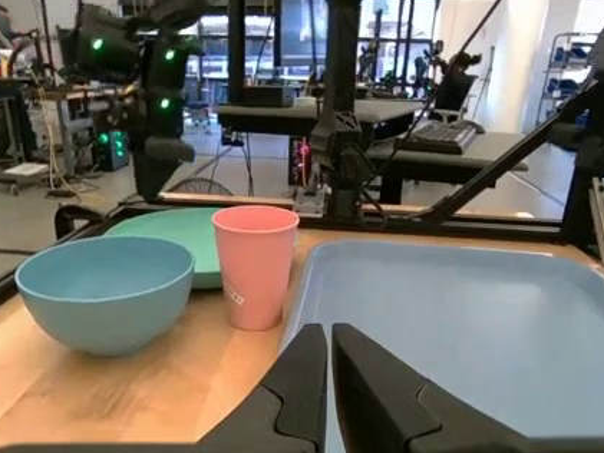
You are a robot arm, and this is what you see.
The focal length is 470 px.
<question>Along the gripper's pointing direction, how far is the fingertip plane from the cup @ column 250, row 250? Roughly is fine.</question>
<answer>Roughly 30 centimetres</answer>
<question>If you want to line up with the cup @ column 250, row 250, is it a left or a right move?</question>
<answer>Left</answer>
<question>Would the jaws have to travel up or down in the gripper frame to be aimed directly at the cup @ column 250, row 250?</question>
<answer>Down</answer>
